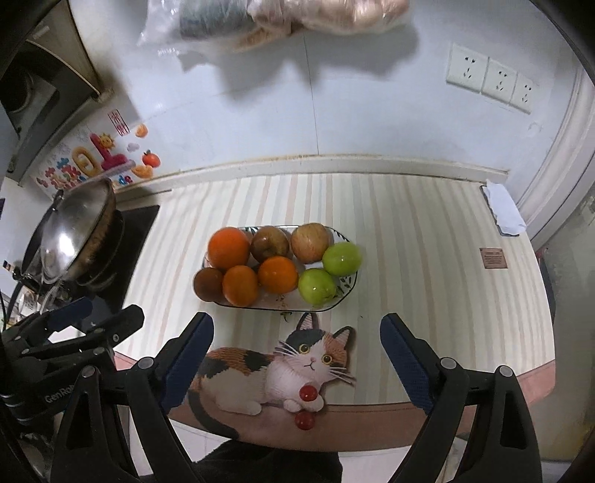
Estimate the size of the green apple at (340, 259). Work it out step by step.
Physical size ≈ 5.9 cm
Endpoints: (323, 265), (360, 253)
Apparent size = √((360 − 323)² + (265 − 253)²) = 39 px
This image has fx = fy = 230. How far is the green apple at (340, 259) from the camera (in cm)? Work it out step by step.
Depth = focal length × physical size / apparent size = 230 × 5.9 / 39 = 34.8 cm
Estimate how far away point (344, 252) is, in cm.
33.3
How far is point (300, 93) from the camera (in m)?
0.360
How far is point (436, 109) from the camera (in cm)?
33.6
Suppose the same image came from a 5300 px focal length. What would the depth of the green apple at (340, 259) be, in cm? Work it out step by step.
Depth = focal length × physical size / apparent size = 5300 × 5.9 / 39 = 801.8 cm
